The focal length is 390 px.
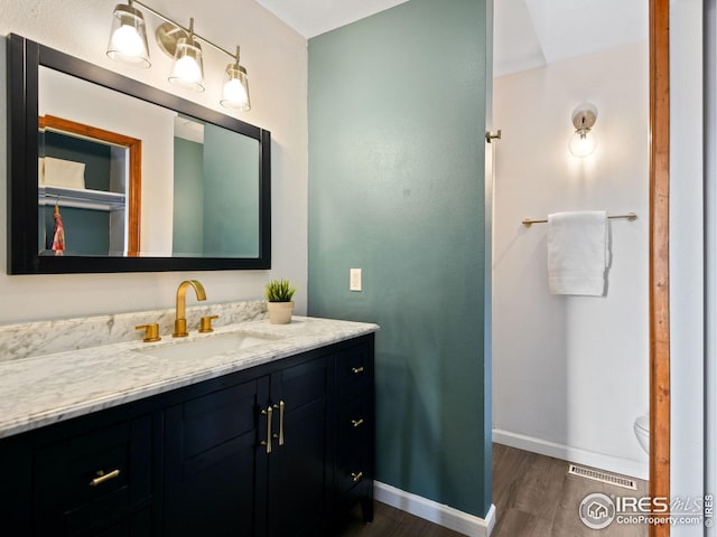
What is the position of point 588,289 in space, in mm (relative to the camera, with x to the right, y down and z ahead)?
(1346, 121, 2254)

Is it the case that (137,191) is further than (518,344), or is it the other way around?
(518,344)

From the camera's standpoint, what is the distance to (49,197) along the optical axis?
4.00 feet

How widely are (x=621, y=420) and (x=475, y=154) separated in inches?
69.9

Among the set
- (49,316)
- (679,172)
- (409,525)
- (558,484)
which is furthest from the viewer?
(558,484)

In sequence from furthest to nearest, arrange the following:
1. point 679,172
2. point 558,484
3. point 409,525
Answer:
point 558,484 > point 409,525 > point 679,172

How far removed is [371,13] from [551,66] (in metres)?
1.22

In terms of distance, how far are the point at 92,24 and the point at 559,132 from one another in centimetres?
242

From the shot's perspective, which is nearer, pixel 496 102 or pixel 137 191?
pixel 137 191

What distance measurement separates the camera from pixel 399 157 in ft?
6.34

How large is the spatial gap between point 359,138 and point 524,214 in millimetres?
1237

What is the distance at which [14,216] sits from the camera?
1.14m

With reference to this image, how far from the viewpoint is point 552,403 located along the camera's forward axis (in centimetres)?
243

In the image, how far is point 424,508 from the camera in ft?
6.03

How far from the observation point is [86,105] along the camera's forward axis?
130 centimetres

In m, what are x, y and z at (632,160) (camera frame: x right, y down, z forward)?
(1.56, -0.62, 2.19)

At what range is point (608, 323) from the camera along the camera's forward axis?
7.42 feet

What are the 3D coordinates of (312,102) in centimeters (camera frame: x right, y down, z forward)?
(-27, -96, 223)

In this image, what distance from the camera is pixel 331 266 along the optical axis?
2.15 metres

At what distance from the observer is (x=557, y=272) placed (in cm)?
233

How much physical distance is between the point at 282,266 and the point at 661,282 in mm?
1608

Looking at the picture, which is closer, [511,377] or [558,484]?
[558,484]

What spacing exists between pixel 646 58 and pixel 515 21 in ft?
2.61
